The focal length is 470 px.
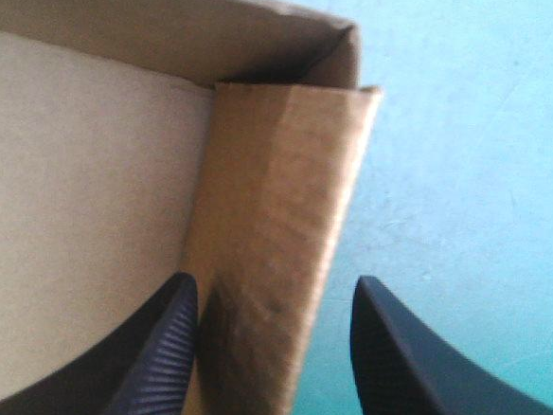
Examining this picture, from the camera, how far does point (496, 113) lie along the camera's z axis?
0.19m

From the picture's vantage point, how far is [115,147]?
172mm

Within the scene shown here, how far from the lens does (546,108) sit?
0.628 ft

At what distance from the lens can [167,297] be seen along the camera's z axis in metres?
0.10

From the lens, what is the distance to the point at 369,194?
0.19 meters

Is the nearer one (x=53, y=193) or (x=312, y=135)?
(x=312, y=135)

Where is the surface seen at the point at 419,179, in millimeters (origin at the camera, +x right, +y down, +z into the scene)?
(58, -11, 190)

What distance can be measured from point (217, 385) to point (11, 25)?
12.5cm

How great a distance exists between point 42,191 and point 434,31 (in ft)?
0.52

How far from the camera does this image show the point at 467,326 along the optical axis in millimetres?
206

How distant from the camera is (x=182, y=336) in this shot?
10.3 centimetres

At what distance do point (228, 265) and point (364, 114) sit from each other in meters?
0.06

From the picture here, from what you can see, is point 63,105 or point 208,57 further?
point 63,105

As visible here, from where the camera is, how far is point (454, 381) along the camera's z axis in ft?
0.25

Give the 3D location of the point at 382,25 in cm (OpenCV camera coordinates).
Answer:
(4.0, -6.9, 17.6)

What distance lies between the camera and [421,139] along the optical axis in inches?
7.37

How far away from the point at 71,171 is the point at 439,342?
14.0 cm

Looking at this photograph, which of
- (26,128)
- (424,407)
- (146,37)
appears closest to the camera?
(424,407)

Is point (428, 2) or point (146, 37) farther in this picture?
point (428, 2)

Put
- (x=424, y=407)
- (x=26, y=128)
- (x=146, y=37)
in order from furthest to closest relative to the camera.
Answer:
(x=26, y=128) → (x=146, y=37) → (x=424, y=407)

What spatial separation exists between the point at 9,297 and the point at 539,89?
0.727ft

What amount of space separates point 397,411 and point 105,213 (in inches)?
5.07

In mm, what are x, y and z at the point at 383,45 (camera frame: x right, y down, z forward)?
(41, -62, 177)
